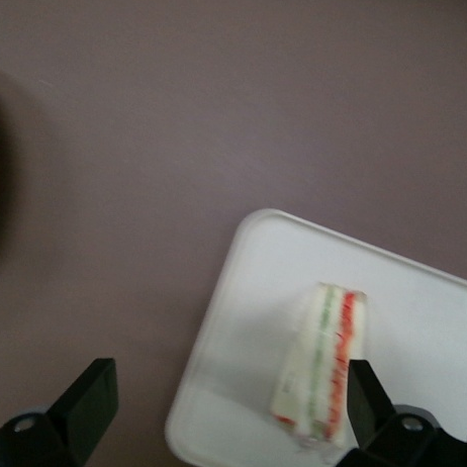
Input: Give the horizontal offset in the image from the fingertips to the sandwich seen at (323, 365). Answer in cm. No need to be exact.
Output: Roughly 7cm to the right for the sandwich seen at (323, 365).
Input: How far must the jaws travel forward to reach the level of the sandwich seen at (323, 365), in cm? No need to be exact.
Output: Roughly 18cm ahead of the tips.
